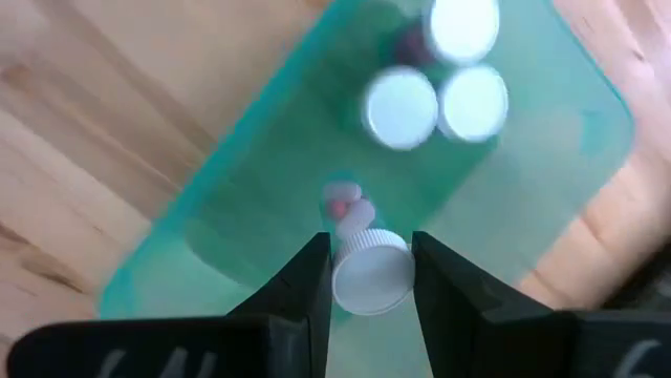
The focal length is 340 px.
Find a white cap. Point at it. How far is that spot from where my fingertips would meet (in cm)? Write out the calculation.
Where the fingertips would meet: at (376, 248), depth ≈ 10.9 cm
White cap: at (373, 261), depth ≈ 9.3 cm
Forward = object depth − fingertip depth = 9.3 − 10.9 = -1.6 cm
Right of the fingertips ≈ -0.2 cm
Down from the fingertips ≈ 0.1 cm
Straight-line distance = √(forward² + right² + down²) = √((-1.6)² + (-0.2)² + 0.1²) = 1.6 cm
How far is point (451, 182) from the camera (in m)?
0.196
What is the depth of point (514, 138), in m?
0.198
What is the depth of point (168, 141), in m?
0.163
